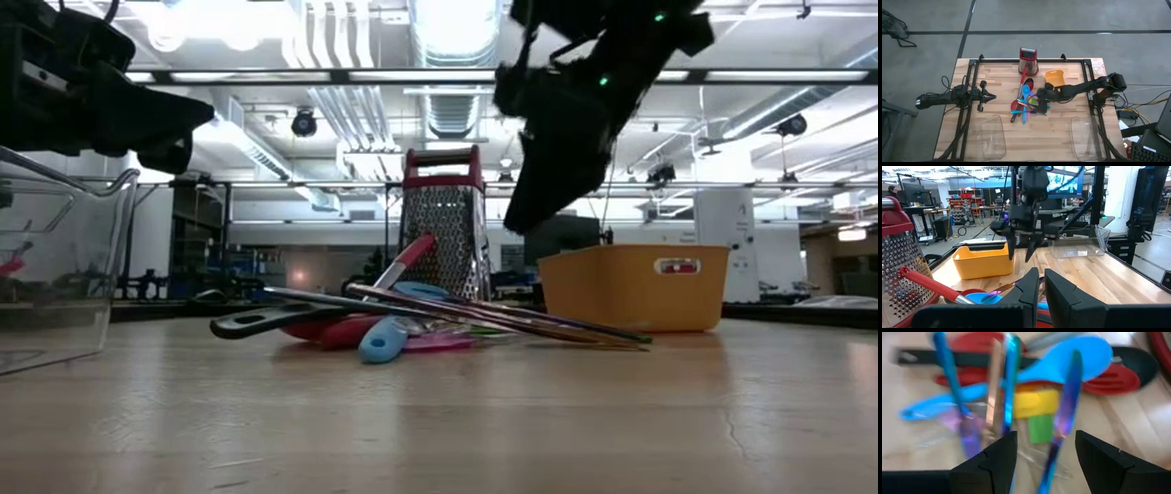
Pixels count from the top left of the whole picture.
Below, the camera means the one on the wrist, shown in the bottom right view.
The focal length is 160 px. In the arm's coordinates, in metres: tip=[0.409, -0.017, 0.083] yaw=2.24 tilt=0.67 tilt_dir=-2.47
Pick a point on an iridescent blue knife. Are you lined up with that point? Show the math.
Iridescent blue knife: at (1061, 425)
Spot straight below the gripper: (1043, 450)
Offset right in the picture ≈ 0.020 m
Offset up in the picture ≈ 0.027 m
Picture right, in the arm's axes = (cos(yaw), sin(yaw)) = (cos(2.24), sin(2.24)) = (-0.620, 0.784)
Picture up, in the arm's axes = (-sin(yaw), cos(yaw)) = (-0.784, -0.620)
Move = offset right · picture right + offset up · picture up = 0.020 · (-0.620, 0.784) + 0.027 · (-0.784, -0.620) = (-0.034, -0.001) m
Target = tip + move = (0.409, -0.017) + (-0.034, -0.001) = (0.375, -0.018) m
Length of the move = √((-0.034)² + (-0.001)²) = 0.034 m
Lined up (within 0.02 m)? 0.034 ≥ 0.02, so no
